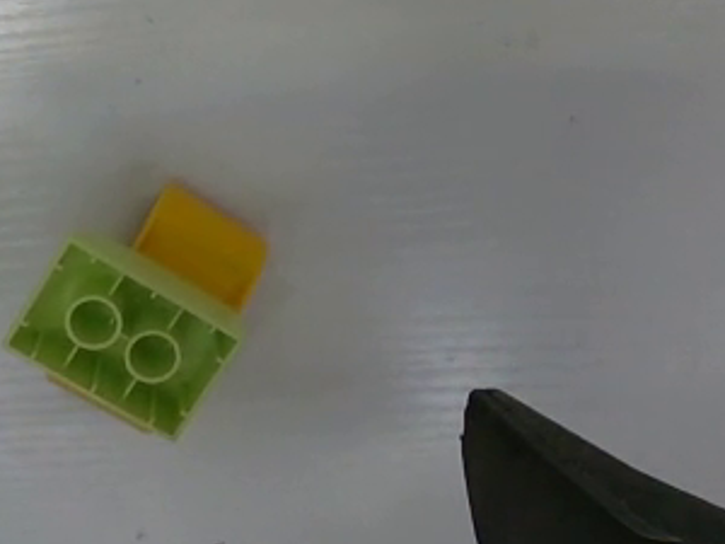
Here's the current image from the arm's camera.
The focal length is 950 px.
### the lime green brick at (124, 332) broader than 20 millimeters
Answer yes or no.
yes

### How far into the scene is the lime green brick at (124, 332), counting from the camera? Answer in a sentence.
Along the camera's viewing axis, the lime green brick at (124, 332) is 22.3 centimeters out.

